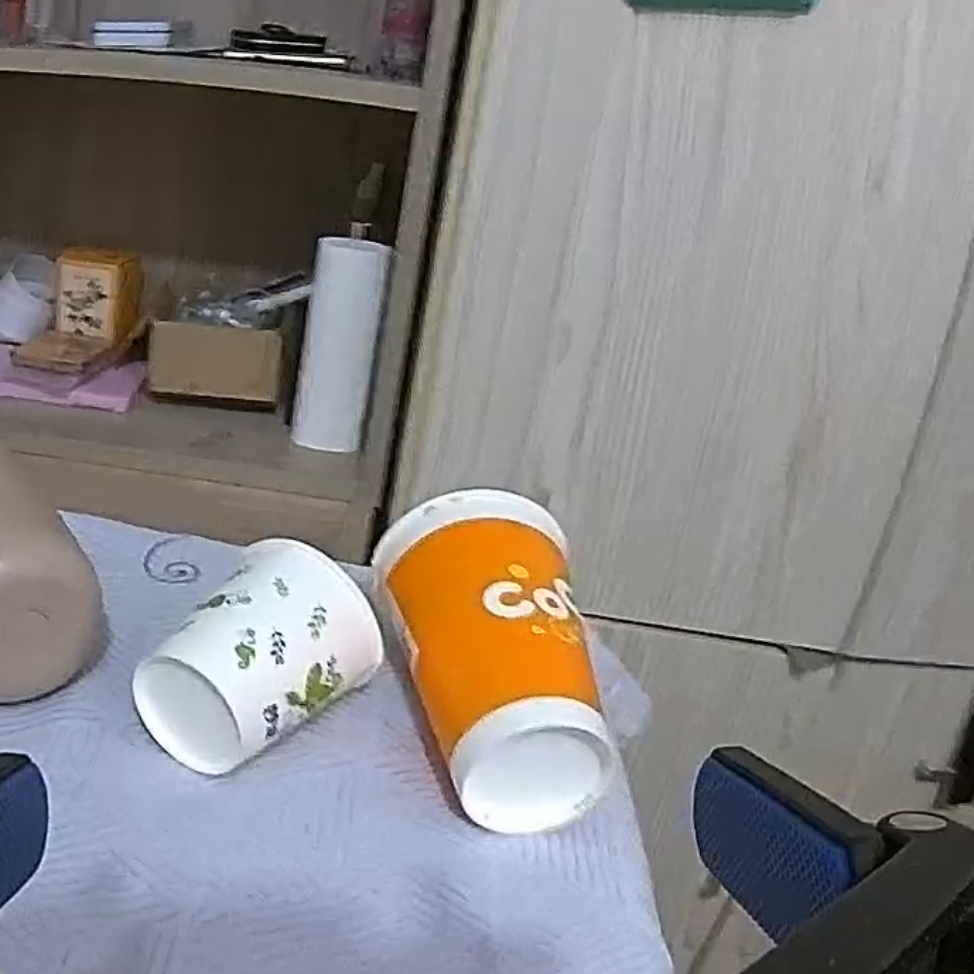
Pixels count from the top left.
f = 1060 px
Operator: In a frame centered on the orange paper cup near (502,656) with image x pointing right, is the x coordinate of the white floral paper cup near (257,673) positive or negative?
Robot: negative
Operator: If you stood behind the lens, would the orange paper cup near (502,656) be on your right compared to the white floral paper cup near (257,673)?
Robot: yes
